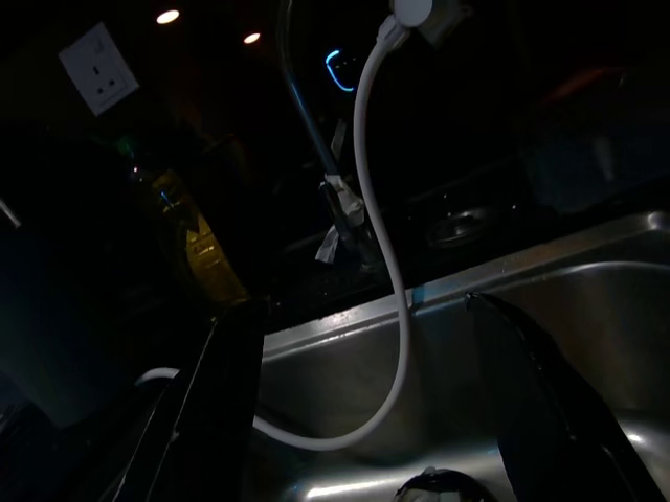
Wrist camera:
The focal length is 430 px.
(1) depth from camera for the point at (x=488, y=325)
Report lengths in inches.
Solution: 3.7
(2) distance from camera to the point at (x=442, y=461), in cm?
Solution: 44.7
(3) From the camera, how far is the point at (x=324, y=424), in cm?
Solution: 47.7
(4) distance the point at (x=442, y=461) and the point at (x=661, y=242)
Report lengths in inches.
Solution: 11.8
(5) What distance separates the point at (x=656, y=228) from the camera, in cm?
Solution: 34.7
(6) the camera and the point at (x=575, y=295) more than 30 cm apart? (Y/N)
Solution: Y
